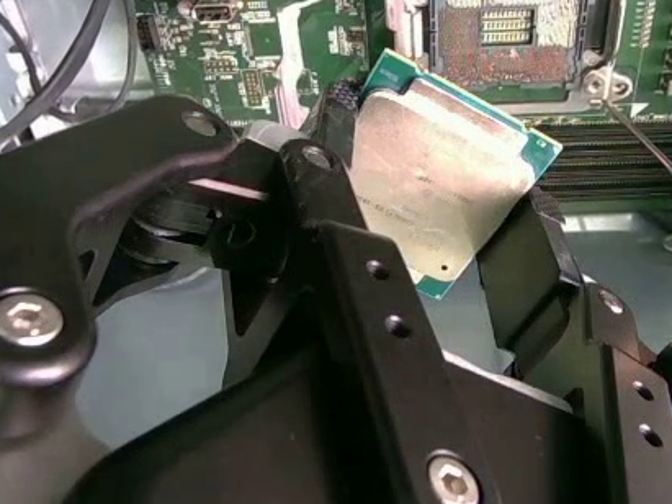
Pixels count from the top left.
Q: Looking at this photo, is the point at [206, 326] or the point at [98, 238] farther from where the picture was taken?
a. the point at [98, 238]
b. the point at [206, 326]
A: b. the point at [206, 326]
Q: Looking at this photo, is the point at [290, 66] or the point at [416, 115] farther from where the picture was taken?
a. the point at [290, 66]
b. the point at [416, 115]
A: a. the point at [290, 66]
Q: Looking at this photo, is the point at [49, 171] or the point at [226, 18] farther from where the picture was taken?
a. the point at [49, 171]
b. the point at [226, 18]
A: b. the point at [226, 18]
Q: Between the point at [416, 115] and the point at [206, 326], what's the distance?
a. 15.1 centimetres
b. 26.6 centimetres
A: a. 15.1 centimetres
